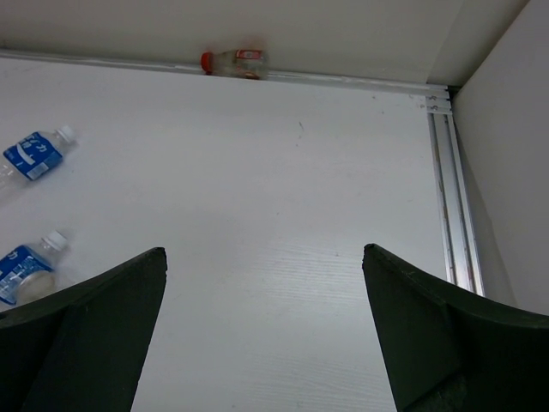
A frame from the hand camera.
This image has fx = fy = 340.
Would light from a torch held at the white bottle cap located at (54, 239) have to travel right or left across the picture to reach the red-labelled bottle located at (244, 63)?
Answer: right
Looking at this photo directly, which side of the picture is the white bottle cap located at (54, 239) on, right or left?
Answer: left
